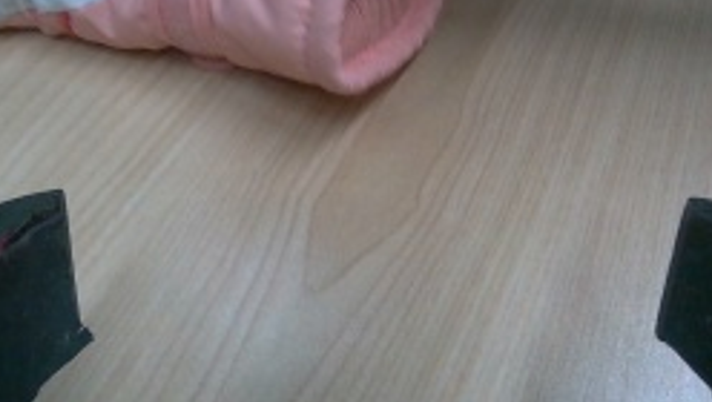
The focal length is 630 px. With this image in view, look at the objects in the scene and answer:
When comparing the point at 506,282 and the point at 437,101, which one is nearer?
the point at 506,282

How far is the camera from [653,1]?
198 mm

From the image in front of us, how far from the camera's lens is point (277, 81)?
18.1cm

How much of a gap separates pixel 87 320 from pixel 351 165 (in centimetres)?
7.3

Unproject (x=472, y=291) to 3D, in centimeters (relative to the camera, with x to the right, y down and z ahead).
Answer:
(2.4, 1.9, 13.5)

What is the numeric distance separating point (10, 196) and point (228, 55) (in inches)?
2.76

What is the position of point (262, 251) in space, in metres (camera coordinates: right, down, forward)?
(-0.022, 0.012, 0.144)

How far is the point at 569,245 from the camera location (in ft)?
0.466

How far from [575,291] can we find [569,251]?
0.010 meters

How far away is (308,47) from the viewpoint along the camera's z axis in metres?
0.155

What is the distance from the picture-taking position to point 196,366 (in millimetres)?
126

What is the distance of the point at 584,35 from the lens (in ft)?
0.618

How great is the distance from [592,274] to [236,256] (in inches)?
3.08

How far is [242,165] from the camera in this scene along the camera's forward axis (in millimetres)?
161

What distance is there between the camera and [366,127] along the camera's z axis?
6.61 inches

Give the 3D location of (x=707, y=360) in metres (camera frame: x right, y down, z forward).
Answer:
(0.047, 0.021, 0.087)

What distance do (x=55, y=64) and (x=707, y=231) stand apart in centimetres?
18.3

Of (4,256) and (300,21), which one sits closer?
(4,256)

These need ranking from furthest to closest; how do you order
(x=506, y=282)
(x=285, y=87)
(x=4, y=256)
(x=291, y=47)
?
(x=285, y=87)
(x=291, y=47)
(x=506, y=282)
(x=4, y=256)

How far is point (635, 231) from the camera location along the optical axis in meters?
0.144

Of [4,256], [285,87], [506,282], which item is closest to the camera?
[4,256]

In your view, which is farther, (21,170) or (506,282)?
(21,170)
